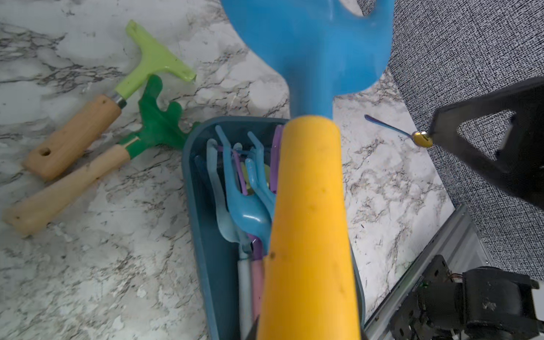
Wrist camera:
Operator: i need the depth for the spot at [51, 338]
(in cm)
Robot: About 20 cm.
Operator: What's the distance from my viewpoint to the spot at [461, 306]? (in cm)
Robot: About 31 cm.
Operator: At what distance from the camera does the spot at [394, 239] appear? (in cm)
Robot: About 41 cm.
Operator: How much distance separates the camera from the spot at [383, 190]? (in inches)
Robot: About 17 in.
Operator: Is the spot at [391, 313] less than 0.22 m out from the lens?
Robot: No.
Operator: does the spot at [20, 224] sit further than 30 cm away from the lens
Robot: No.
